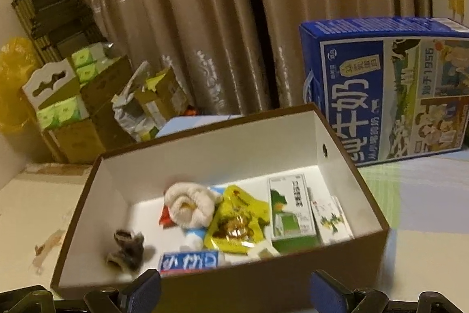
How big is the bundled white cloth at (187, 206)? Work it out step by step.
Real size ≈ 6.4 cm
Opposite edges: (179, 226), (198, 184)
Apparent size = sqrt((198 - 179)^2 + (226 - 184)^2) = 46 px
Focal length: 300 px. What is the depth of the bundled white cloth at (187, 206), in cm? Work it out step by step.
Depth = focal length * real size / apparent size = 300 * 6.4 / 46 = 41.7 cm
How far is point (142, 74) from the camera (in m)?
1.151
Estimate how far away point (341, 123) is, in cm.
41.3
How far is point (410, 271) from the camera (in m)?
0.325
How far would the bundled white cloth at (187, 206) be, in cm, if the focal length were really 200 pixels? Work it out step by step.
Depth = focal length * real size / apparent size = 200 * 6.4 / 46 = 27.8 cm
